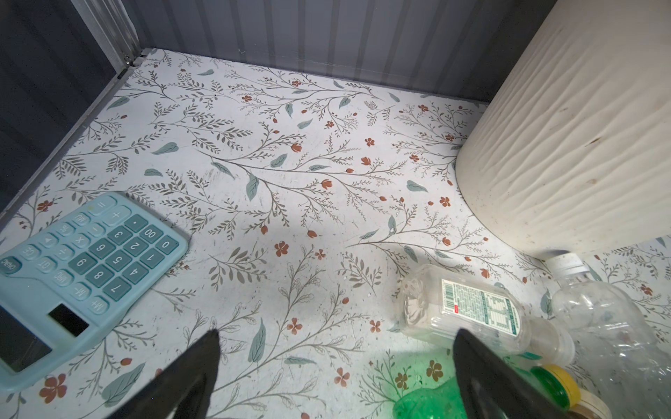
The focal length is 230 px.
pixel (135, 399) z distance from camera: 6.3 centimeters
farther one between pixel (460, 333) and pixel (441, 200): Pixel (441, 200)
pixel (583, 314) depth: 25.4 centimeters
